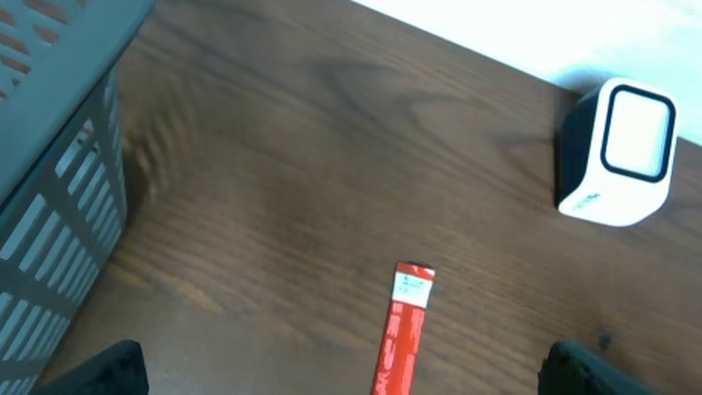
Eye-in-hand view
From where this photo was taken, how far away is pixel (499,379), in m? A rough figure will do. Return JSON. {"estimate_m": 0.43}
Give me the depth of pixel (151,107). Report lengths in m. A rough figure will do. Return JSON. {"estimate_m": 0.43}
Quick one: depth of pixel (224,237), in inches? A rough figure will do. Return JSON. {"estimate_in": 16}
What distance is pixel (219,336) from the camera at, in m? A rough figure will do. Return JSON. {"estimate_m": 0.38}
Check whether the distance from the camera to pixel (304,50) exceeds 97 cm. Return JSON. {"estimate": false}
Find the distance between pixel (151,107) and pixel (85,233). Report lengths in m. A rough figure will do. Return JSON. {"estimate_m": 0.18}
